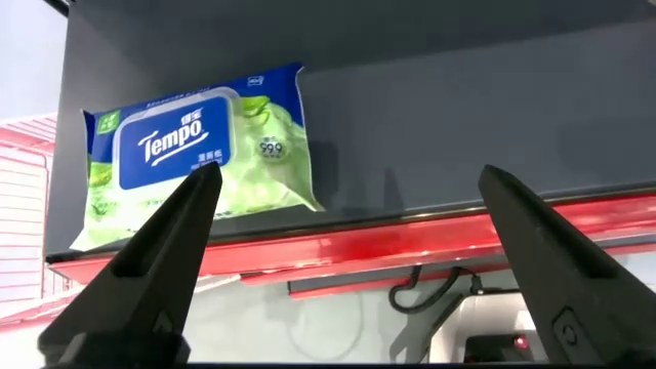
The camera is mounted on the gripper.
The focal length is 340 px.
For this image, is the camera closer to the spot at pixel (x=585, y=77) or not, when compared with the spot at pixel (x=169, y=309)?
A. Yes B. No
B.
